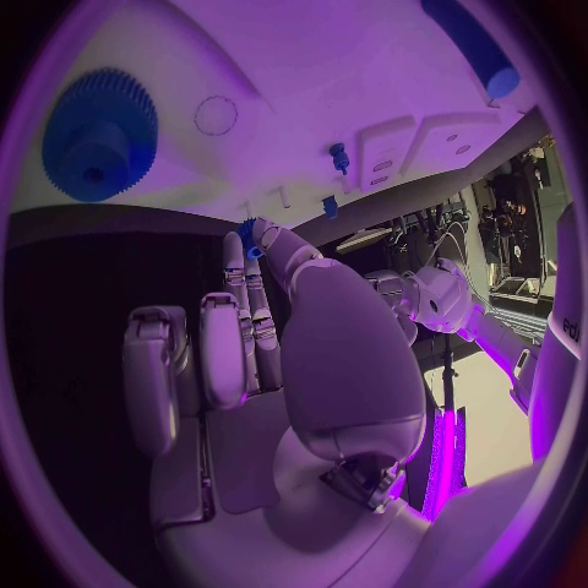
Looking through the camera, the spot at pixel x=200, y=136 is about 7.0 cm away.
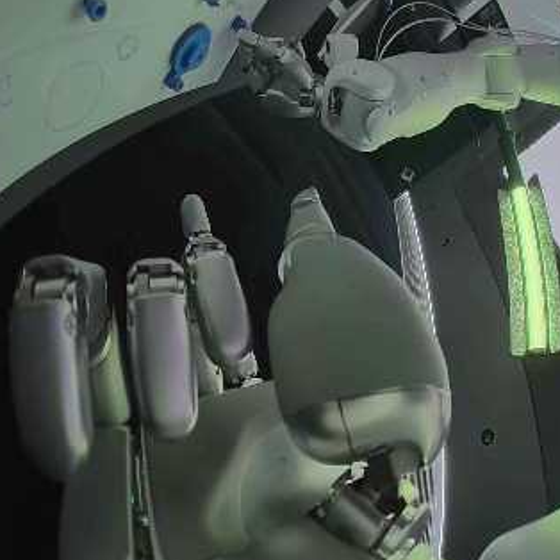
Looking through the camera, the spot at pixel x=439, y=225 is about 194.9 cm away.
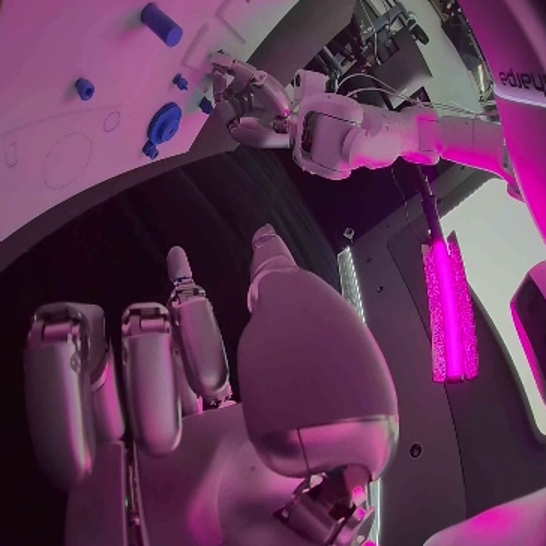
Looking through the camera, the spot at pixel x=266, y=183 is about 171.8 cm away.
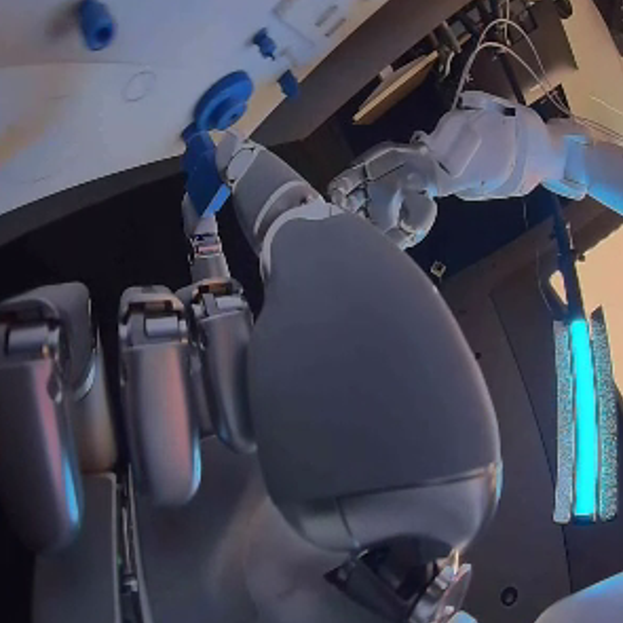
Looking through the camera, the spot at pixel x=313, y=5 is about 16.6 cm away.
